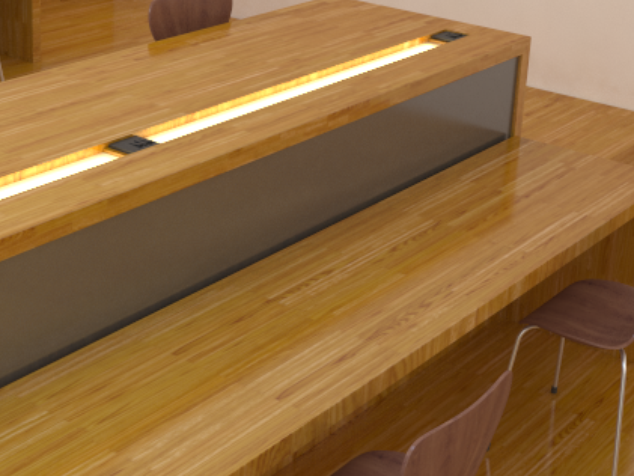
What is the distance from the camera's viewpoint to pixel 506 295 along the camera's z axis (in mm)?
3183

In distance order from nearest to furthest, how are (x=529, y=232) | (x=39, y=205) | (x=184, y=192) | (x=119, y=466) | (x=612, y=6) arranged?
(x=119, y=466) → (x=39, y=205) → (x=184, y=192) → (x=529, y=232) → (x=612, y=6)

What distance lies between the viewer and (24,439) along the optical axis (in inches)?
96.7

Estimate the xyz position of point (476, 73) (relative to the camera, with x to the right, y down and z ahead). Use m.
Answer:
(0.47, -0.49, 3.93)

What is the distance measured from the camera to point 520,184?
3819mm

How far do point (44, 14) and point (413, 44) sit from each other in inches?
118

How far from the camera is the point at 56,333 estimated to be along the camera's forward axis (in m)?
2.73

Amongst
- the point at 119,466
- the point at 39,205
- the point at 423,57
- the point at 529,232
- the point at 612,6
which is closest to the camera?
the point at 119,466

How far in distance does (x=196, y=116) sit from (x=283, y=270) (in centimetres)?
44

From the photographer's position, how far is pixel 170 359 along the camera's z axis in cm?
276

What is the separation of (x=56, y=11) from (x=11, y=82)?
3.29m

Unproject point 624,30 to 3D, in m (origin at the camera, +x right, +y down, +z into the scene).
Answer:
(1.26, -0.85, 5.46)

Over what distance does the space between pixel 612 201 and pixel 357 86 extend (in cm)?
80

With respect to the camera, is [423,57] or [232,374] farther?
[423,57]

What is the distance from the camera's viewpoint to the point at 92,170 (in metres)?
2.85

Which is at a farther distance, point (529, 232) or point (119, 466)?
point (529, 232)

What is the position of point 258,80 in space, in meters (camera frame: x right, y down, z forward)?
(-0.16, -0.42, 3.54)

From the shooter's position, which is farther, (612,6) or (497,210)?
(612,6)

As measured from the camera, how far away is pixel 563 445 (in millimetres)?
3712

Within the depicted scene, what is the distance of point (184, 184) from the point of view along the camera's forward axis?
2915 millimetres

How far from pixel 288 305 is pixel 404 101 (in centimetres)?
85

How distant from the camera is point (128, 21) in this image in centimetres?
646

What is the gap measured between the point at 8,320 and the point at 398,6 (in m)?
3.80
